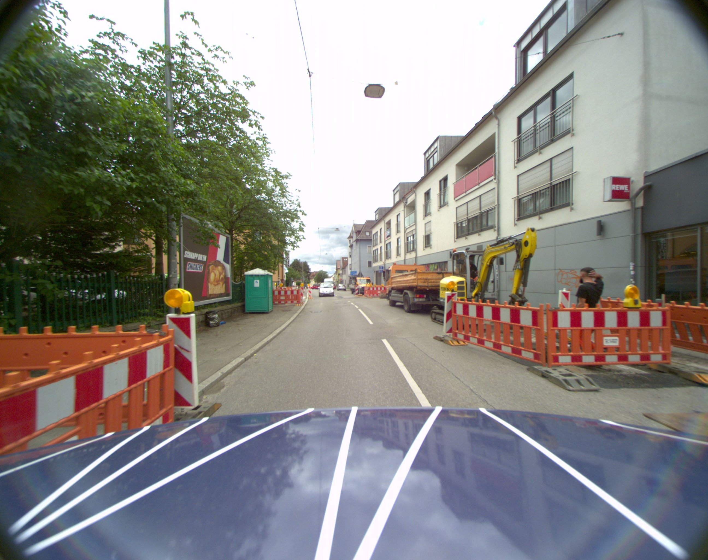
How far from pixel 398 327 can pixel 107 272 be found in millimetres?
7534

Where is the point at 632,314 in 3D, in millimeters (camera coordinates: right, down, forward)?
(6157, 690, 5517)

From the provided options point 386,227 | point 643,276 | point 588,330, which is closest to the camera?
point 588,330

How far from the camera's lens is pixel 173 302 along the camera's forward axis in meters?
6.31

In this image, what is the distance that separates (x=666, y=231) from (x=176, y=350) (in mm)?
11179

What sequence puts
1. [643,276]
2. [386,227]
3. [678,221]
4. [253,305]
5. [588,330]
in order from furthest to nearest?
[386,227], [253,305], [643,276], [678,221], [588,330]

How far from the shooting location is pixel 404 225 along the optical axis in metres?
27.9

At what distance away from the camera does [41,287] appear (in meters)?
3.74

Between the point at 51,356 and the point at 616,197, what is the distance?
1216 centimetres

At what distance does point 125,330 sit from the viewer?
17.3 feet

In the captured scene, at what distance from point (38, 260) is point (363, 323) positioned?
8.32m

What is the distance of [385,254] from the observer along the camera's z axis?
35.7 m

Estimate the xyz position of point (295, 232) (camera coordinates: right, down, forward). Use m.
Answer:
(-3.30, -2.75, 13.58)

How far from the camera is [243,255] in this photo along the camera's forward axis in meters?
14.0

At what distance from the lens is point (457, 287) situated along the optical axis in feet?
26.4

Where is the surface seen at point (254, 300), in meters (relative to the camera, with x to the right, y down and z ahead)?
(-4.83, 0.86, 11.93)

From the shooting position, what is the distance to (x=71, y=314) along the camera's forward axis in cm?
472

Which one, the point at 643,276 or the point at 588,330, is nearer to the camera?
the point at 588,330

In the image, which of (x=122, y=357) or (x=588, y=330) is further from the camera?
(x=588, y=330)

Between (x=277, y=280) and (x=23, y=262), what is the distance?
69.9ft

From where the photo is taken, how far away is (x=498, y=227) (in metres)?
13.0

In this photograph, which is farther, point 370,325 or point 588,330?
point 370,325

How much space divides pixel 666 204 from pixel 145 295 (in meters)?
13.6
